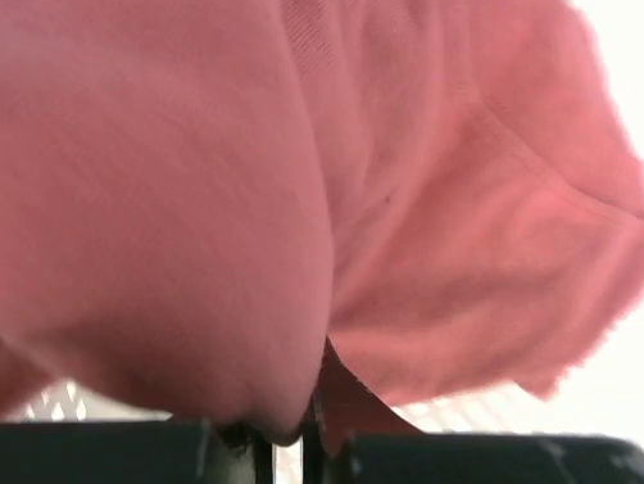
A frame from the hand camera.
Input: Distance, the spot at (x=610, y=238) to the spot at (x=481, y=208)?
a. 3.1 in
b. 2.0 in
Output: b
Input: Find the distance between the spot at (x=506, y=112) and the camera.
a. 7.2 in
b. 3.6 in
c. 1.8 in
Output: a
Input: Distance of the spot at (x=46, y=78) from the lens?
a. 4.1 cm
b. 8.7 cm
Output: b
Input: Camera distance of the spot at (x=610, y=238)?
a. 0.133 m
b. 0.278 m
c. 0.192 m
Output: c
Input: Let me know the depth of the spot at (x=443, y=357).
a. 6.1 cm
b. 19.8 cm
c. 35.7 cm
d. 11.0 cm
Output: b
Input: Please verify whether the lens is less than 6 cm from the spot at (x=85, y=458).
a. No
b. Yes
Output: b
